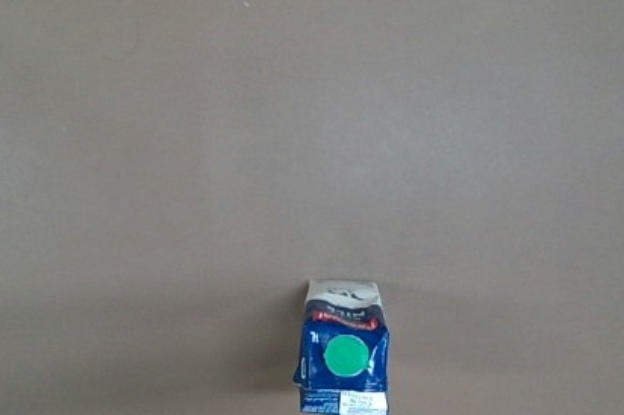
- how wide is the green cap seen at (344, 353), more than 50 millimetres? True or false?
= False.
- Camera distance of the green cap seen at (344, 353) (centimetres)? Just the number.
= 45.4
